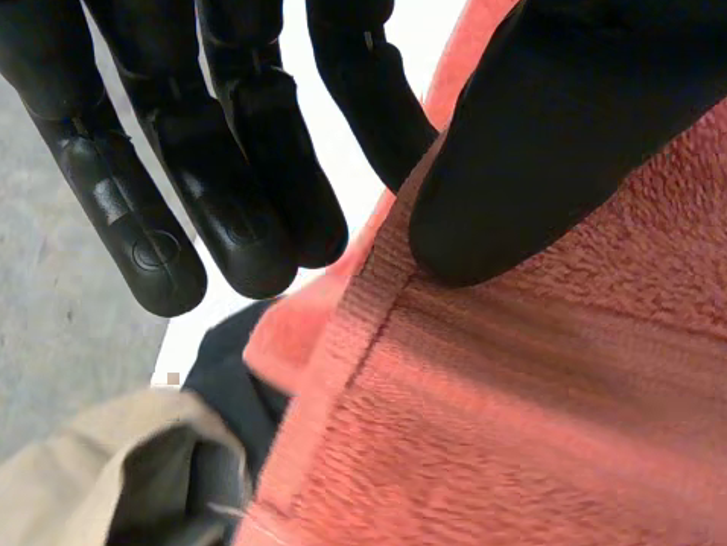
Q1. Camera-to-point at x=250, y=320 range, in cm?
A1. 34.9 centimeters.

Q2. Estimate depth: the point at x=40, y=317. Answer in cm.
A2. 57.2 centimeters.

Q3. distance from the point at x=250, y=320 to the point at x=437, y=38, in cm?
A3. 20.7 centimeters.

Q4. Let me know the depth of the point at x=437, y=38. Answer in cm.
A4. 37.8 centimeters.

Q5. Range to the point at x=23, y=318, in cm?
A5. 56.3 centimeters.

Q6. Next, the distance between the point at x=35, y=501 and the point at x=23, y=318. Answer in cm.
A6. 37.0 centimeters.

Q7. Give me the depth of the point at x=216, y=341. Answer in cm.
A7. 36.7 centimeters.

